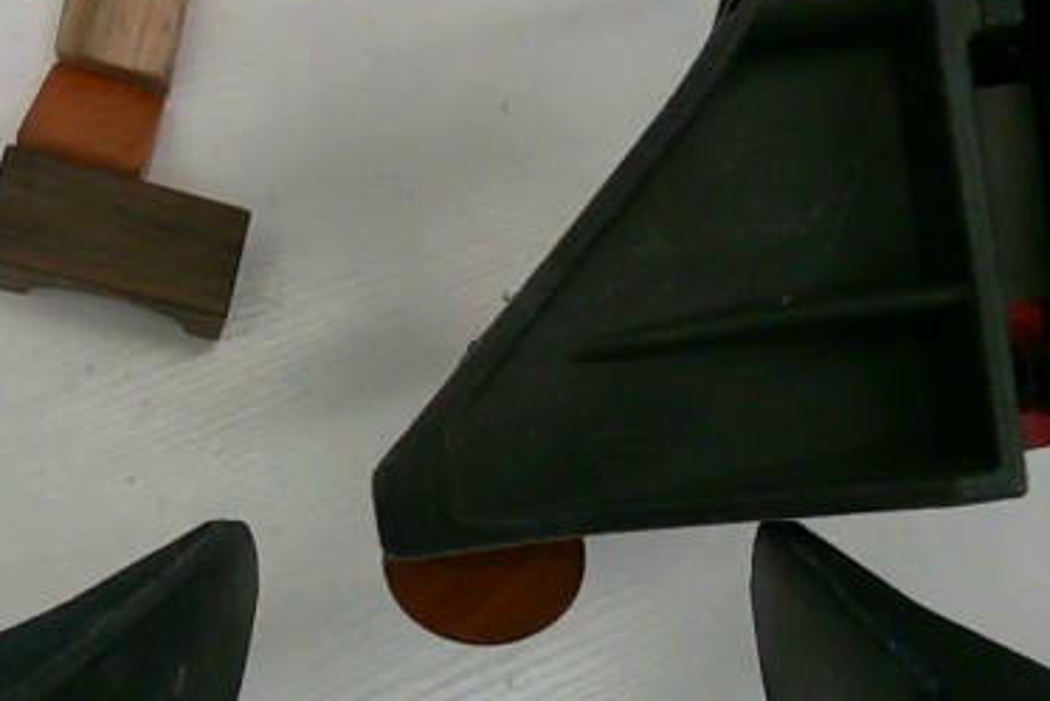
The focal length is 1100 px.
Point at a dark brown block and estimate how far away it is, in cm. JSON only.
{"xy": [74, 226], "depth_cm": 26.5}
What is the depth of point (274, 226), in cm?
31.4
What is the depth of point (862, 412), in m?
0.15
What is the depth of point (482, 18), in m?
0.35
